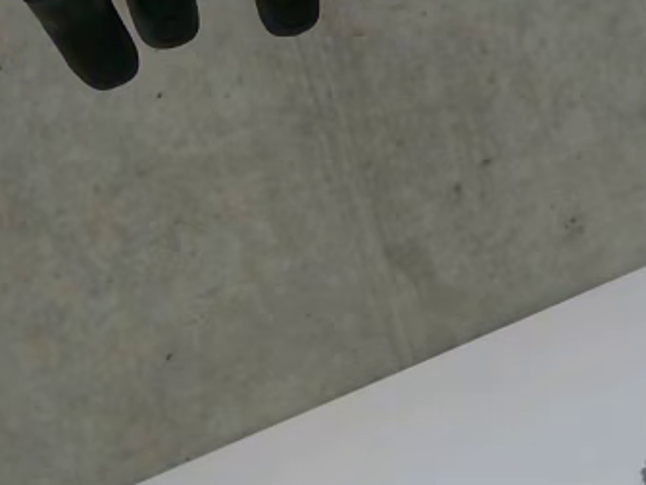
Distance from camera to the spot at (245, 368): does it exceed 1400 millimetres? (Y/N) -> N
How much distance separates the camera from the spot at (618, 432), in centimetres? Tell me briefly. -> From where the picture was taken, the spot at (618, 432) is about 53.2 centimetres away.
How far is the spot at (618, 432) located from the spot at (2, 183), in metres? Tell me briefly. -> The real-world distance between the spot at (618, 432) and the spot at (2, 183) is approximately 0.520 metres.
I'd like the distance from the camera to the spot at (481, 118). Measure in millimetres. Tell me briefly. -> From the lens, the spot at (481, 118) is about 723 millimetres away.
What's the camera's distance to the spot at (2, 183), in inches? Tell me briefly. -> The z-distance from the camera to the spot at (2, 183) is 25.1 inches.
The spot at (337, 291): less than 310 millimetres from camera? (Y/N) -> N
